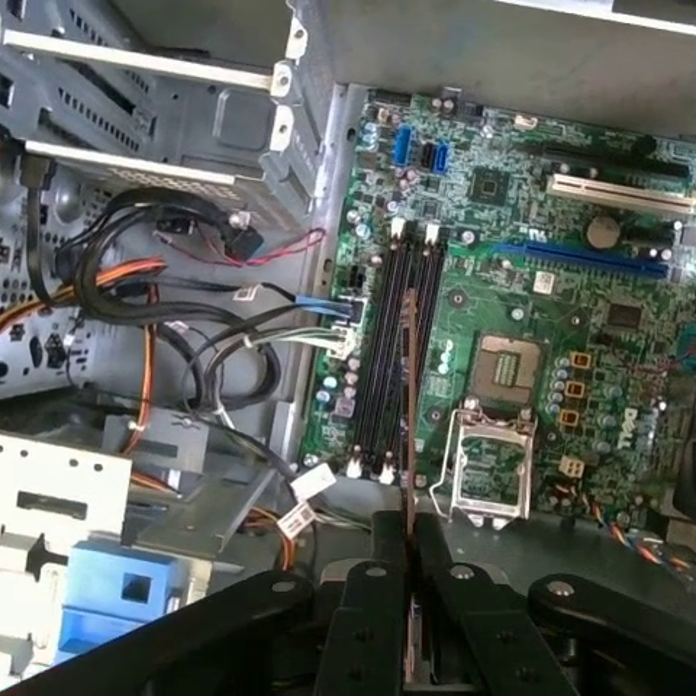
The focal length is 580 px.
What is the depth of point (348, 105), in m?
0.361
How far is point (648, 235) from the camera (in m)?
0.347
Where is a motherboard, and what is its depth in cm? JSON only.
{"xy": [557, 250], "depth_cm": 34.7}
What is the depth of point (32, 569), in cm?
22.3
